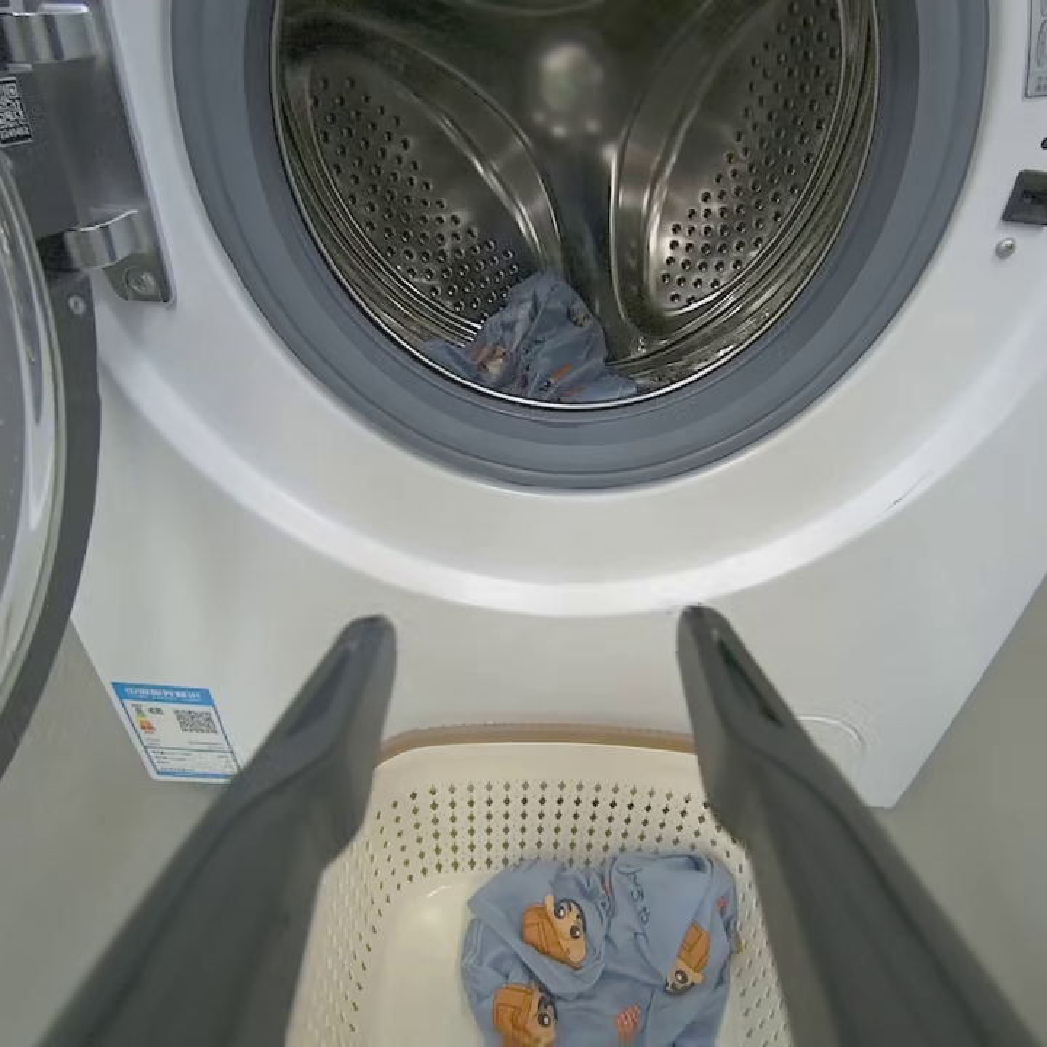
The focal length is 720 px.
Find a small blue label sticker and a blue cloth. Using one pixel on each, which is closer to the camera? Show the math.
Small blue label sticker: at (173, 717), depth ≈ 47.5 cm
Blue cloth: at (626, 976), depth ≈ 42.0 cm
Compare the depths: 42.0 < 47.5
Answer: blue cloth
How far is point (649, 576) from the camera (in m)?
0.421
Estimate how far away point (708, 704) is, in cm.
8.9
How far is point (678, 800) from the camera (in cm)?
46.9
